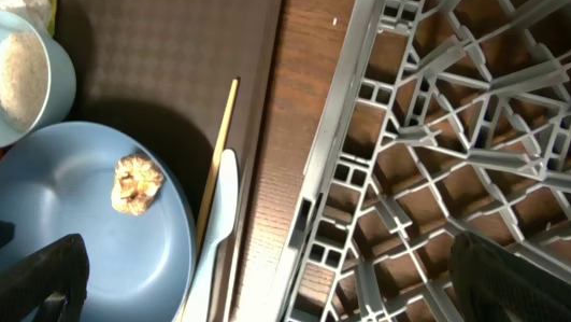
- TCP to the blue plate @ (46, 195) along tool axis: 20.1 cm
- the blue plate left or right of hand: left
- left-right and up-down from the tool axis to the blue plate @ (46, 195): 21.4 cm to the left, then 11.7 cm down
